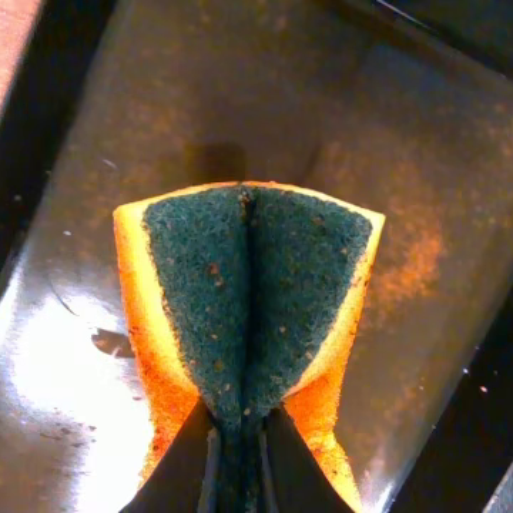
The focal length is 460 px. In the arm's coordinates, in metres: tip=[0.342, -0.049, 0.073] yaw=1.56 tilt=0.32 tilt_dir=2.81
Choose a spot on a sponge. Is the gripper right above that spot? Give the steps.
Sponge: pixel (244, 254)
Where the gripper would land: (232, 421)
Error right in the picture: about 0.002 m
Error up in the picture: about 0.035 m
Picture right, in the arm's axes = (cos(yaw), sin(yaw)) = (cos(1.56), sin(1.56)) = (0.011, 1.000)
Picture up, in the arm's axes = (-sin(yaw), cos(yaw)) = (-1.000, 0.011)
Move = error right * picture right + error up * picture up = 0.002 * (0.011, 1.000) + 0.035 * (-1.000, 0.011) = (-0.035, 0.002) m
Target = tip + move = (0.342, -0.049) + (-0.035, 0.002) = (0.307, -0.047) m
Distance to move = sqrt((-0.035)^2 + 0.002^2) = 0.035 m
Lined up (within 0.02 m)? 0.035 >= 0.02, so no
